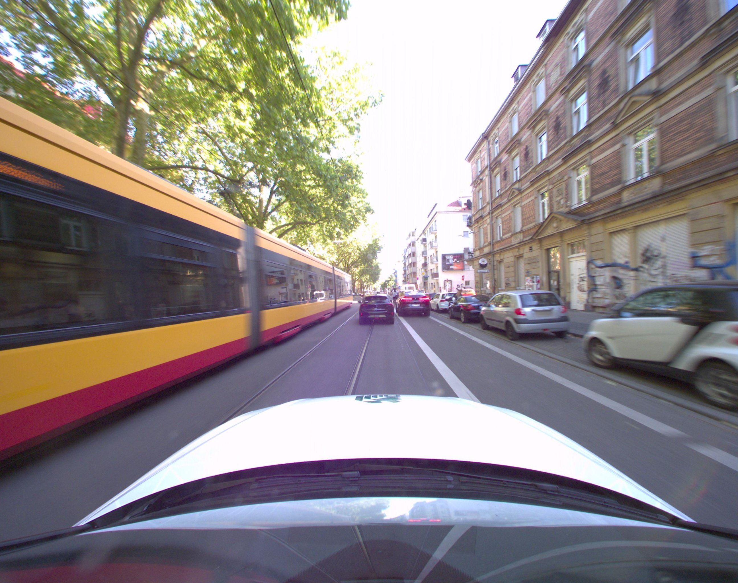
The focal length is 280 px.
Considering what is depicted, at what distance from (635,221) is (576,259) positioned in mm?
3715

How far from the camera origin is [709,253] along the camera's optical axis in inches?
340

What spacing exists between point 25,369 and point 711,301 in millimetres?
7431

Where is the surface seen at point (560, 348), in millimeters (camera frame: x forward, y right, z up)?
(7008, 4725, -1462)

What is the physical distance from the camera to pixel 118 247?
5488 millimetres

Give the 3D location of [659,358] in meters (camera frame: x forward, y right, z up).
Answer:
(4.20, 4.34, -1.03)

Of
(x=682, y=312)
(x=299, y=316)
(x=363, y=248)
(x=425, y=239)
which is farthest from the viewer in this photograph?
(x=425, y=239)

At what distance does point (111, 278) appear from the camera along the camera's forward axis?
5665 mm

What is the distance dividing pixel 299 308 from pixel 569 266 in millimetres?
14565

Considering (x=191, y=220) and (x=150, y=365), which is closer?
(x=150, y=365)

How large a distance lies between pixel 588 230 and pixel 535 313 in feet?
28.4

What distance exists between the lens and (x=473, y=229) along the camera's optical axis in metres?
29.6

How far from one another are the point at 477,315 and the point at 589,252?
6.63 metres

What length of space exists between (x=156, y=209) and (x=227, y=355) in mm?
2781

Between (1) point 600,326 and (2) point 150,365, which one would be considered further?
(1) point 600,326

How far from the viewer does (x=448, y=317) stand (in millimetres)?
16204

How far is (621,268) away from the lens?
478 inches

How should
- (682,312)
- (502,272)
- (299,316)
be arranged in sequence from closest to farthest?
(682,312) → (299,316) → (502,272)

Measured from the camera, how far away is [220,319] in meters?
5.13

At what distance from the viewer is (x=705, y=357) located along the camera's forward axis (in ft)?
12.1

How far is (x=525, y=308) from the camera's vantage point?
8.11 meters

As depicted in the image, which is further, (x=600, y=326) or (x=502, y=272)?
(x=502, y=272)

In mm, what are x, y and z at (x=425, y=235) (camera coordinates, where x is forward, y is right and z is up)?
(60685, 11245, 11738)
